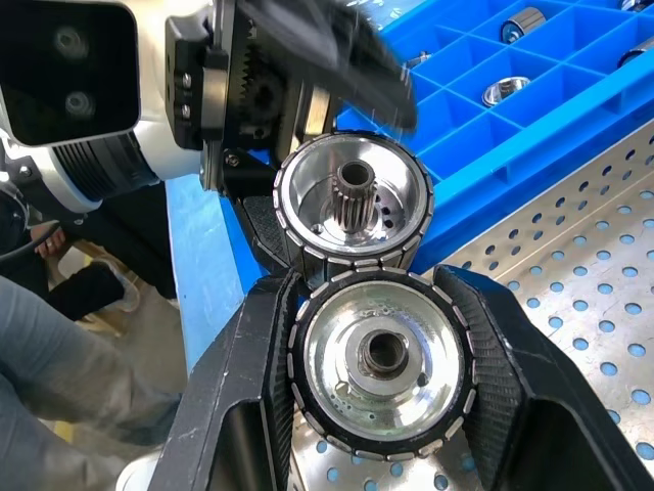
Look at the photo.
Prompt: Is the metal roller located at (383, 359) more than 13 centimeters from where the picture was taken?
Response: no

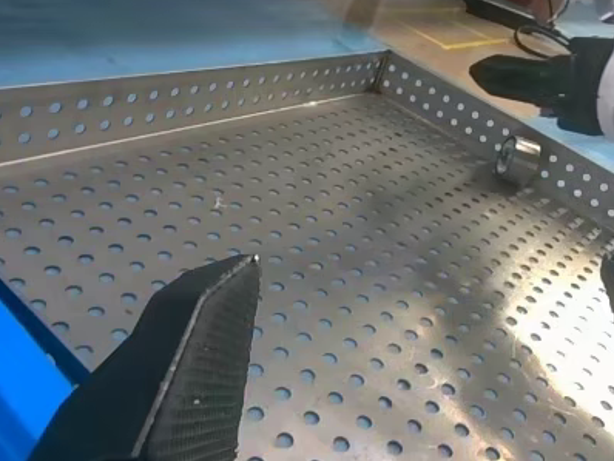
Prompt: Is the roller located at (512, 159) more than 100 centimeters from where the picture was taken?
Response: no

